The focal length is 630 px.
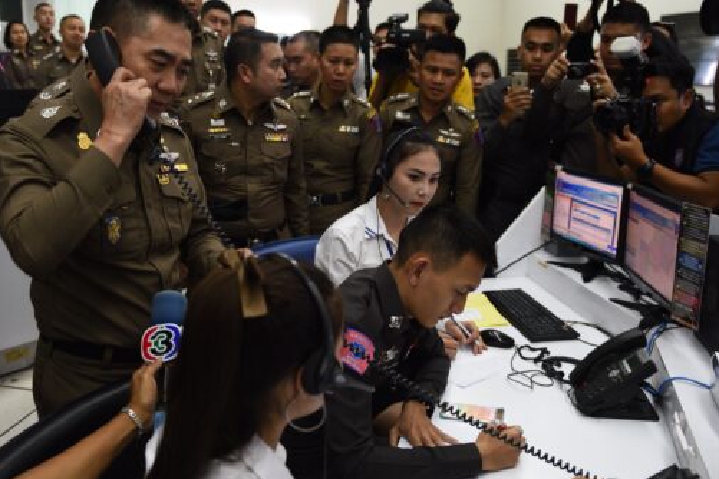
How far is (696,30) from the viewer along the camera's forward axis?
770 cm

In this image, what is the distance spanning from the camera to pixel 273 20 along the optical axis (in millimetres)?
9622

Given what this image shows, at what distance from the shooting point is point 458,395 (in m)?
1.60

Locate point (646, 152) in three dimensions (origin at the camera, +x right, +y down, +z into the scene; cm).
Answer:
(100, -30, 229)

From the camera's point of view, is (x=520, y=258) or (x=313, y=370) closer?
(x=313, y=370)

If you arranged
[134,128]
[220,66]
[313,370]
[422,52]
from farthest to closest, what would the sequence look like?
[220,66]
[422,52]
[134,128]
[313,370]

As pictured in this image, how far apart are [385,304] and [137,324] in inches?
22.4

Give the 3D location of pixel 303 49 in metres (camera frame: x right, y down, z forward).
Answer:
(-0.36, -1.20, 3.96)

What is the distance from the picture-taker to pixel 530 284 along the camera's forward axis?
2448 mm

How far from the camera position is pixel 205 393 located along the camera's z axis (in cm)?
74

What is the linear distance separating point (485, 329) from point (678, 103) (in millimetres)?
1026

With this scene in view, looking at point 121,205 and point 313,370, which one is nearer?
point 313,370

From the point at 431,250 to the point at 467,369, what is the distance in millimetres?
440

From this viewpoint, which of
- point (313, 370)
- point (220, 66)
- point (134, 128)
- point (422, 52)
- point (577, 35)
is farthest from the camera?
point (220, 66)

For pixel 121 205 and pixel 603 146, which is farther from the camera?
pixel 603 146

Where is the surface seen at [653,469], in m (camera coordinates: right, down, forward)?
(0.58, 0.46, 1.30)

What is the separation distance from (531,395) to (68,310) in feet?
3.68

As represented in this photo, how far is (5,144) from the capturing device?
1.24 metres

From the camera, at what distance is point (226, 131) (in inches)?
106

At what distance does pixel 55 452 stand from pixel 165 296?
34 centimetres

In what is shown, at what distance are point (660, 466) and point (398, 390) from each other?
2.03ft

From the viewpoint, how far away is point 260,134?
2709 millimetres

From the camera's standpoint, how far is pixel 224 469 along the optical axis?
2.58ft
